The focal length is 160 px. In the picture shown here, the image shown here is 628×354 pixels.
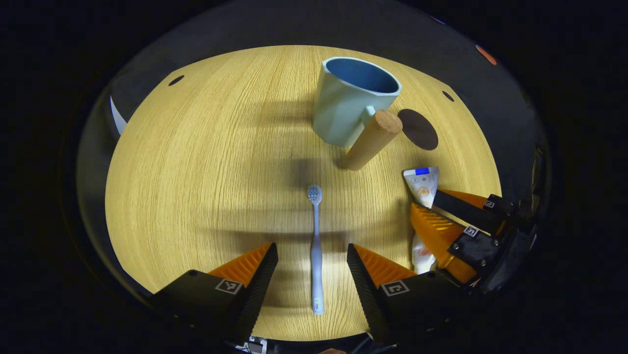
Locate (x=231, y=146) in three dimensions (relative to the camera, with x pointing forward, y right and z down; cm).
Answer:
(17.8, -10.5, -4.9)

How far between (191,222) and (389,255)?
0.252 metres

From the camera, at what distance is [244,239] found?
149 millimetres

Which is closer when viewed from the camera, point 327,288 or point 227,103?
point 327,288

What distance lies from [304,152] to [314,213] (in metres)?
0.082

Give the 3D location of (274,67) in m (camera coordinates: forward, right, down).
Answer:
(0.238, -0.080, -0.263)

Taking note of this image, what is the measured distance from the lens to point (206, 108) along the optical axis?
191 millimetres

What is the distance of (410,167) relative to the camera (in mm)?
200

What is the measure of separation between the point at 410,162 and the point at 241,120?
10.08 inches

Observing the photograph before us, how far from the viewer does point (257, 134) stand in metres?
0.187

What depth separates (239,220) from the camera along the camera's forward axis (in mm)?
155

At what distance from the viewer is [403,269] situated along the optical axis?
0.279 feet

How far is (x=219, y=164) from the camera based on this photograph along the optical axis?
16.9 cm

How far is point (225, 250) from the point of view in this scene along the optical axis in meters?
0.142

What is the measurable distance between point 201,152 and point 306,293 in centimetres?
24.1

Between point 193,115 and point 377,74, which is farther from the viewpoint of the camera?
point 193,115

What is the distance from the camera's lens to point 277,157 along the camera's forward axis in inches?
7.13

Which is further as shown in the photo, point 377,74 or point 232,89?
point 232,89

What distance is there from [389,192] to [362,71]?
175 mm

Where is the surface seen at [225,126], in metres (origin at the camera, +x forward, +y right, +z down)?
(0.185, -0.125, -0.087)

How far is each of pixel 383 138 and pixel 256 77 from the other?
0.893ft
